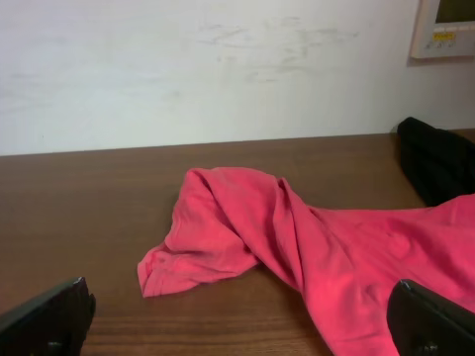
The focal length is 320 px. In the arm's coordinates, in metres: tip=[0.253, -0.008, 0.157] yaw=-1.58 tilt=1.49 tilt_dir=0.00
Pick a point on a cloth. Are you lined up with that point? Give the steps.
Cloth: at (474, 246)
Spot straight below the gripper: below the picture
Offset right in the picture ~ 0.215 m
Offset up in the picture ~ 0.168 m
Picture right, in the arm's axes = (cos(yaw), sin(yaw)) = (cos(-1.58), sin(-1.58)) = (-0.009, -1.000)
Picture up, in the arm's axes = (-sin(yaw), cos(yaw)) = (1.000, -0.009)
Move = offset right * picture right + offset up * picture up = 0.215 * (-0.009, -1.000) + 0.168 * (1.000, -0.009) = (0.166, -0.217) m
Goal = tip + move = (0.253, -0.008) + (0.166, -0.217) = (0.419, -0.225) m
Distance to move = sqrt(0.166**2 + (-0.217)**2) = 0.273 m
Lined up (within 0.02 m)? 0.273 >= 0.02, so no
